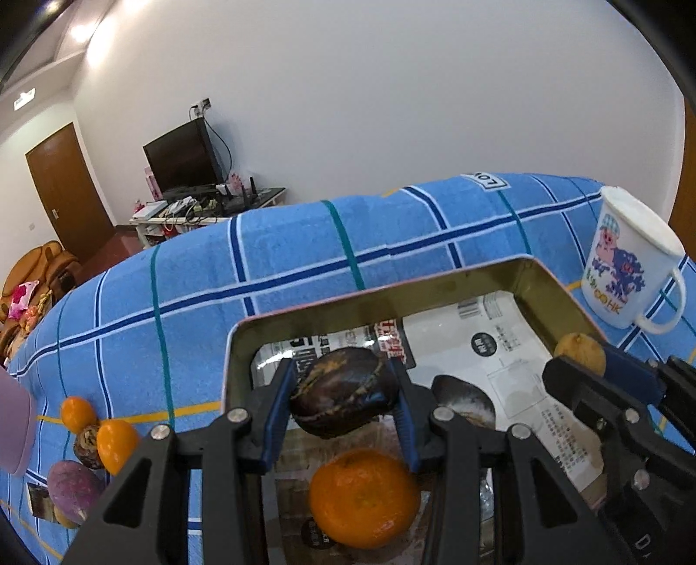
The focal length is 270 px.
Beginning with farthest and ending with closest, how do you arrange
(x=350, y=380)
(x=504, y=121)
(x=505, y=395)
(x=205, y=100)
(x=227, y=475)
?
(x=205, y=100) > (x=504, y=121) > (x=505, y=395) > (x=350, y=380) > (x=227, y=475)

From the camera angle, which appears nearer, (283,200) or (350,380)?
(350,380)

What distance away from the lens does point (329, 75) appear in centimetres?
84.5

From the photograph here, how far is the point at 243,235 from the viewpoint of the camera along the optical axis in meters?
0.187

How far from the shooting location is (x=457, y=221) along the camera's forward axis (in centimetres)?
18.8

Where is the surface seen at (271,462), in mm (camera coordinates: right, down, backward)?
(-21, 50, -68)

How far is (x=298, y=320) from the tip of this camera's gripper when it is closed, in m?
0.041

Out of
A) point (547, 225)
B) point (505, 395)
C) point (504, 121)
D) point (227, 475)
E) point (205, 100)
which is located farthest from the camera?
point (205, 100)

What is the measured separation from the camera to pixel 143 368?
0.161m

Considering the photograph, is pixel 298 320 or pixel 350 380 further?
pixel 298 320

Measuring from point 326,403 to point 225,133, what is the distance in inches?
65.59

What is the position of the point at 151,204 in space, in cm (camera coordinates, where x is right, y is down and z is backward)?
(-156.3, -76.6, -168.8)

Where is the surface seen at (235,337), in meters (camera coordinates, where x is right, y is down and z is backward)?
(-0.057, 0.022, -0.137)

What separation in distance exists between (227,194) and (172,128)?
33.82 inches

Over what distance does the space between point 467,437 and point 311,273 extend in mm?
144

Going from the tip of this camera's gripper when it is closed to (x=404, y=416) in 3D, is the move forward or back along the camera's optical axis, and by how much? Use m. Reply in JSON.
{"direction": "back", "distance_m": 0.047}

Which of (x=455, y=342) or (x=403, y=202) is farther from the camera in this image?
(x=403, y=202)

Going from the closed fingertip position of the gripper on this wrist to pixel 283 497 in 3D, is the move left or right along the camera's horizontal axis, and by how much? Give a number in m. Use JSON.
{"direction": "left", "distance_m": 0.029}

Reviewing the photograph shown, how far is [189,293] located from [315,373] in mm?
136

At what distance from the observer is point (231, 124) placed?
118.0cm

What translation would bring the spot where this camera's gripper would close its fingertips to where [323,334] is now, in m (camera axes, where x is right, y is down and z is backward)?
(-0.011, -0.011, -0.039)

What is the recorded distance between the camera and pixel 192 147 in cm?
122.7

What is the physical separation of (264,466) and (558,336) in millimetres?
185

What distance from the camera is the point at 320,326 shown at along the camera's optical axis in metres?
0.163

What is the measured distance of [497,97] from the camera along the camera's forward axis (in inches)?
25.25

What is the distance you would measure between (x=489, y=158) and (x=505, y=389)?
1.053m

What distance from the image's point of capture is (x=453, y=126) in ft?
2.680
